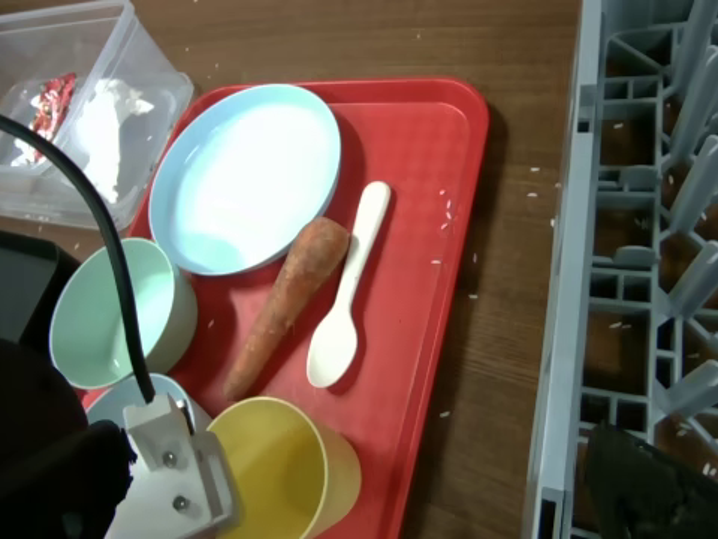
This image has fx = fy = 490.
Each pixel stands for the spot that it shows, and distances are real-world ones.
Straight-line distance, pixel x=630, y=62 to pixel x=578, y=171: 167 mm.
The distance between the camera and pixel x=12, y=139 comes out to 580 mm.
Seen from the camera, of pixel x=415, y=436 and pixel x=150, y=273 the further one is pixel x=150, y=273.
Comparing how far pixel x=578, y=171 and pixel x=504, y=120 are from the camera, the nearer is pixel x=578, y=171.
Pixel x=477, y=45 is farther from the camera than pixel x=630, y=62 by 71 mm.
distance from pixel x=12, y=139 to pixel x=504, y=120 is roughly 574 mm
